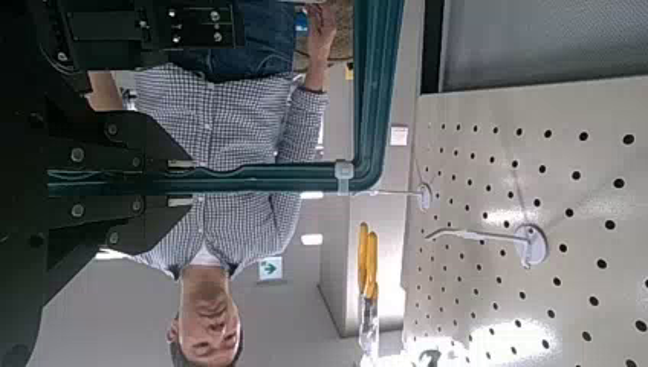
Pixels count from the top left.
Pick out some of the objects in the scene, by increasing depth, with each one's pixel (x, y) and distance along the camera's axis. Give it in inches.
white pegboard: [570, 159], 9.8 in
white pegboard hook: [529, 240], 11.2 in
yellow-handled pliers: [367, 253], 17.0 in
white pegboard hook: [424, 194], 17.8 in
green exit sign: [271, 268], 137.7 in

